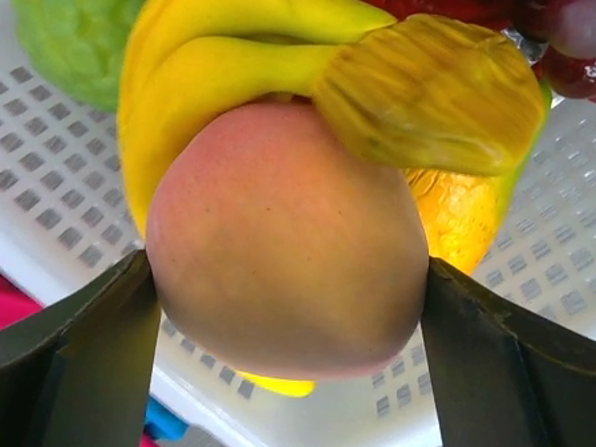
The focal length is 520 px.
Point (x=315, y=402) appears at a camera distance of 0.23 m.
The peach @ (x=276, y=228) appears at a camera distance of 0.11 m.
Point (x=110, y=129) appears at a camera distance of 0.23 m.
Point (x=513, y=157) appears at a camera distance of 0.11 m.
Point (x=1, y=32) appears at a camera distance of 0.21 m.
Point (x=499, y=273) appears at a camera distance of 0.20 m.
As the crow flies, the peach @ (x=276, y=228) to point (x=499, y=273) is 0.13 m.
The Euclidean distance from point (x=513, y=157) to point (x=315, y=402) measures 0.16 m.
